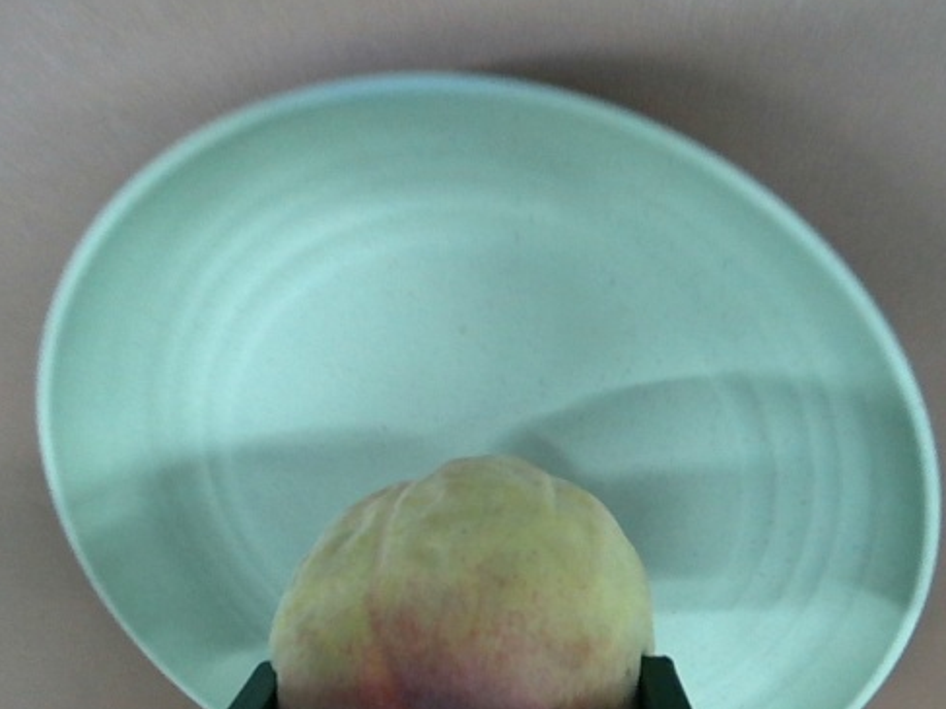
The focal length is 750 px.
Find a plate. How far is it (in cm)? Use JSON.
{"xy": [474, 317], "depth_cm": 18.5}
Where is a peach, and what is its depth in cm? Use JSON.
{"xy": [463, 647], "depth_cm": 12.4}
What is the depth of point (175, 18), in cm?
16.6
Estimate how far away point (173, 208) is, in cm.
16.8
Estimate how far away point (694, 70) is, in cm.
15.5
